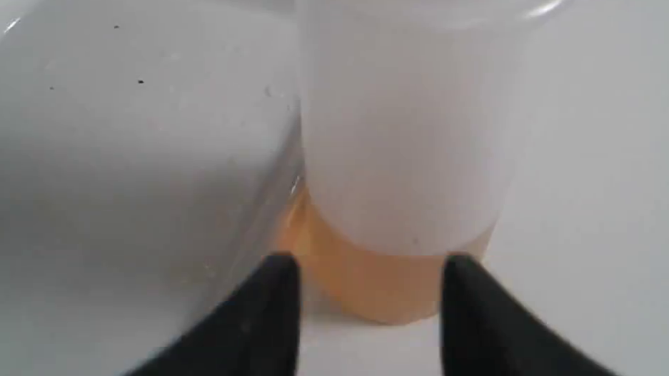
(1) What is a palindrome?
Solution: It is a word or phrase that reads the same forwards and backwards.
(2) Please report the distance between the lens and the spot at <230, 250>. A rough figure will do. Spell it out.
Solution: twenty-seven centimetres
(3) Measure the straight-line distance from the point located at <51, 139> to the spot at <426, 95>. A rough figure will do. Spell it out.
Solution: twenty-one centimetres
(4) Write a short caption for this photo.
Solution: A gripper closes in on a pale, cloudy container with an orange base.
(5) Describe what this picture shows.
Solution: Two dark gripper fingers point at a whitish, translucent cup-like container with an orange lower part, standing on a pale surface beside a grey, speckled area.
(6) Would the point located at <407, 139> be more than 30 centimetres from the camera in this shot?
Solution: no
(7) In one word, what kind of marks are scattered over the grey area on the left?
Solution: Specks
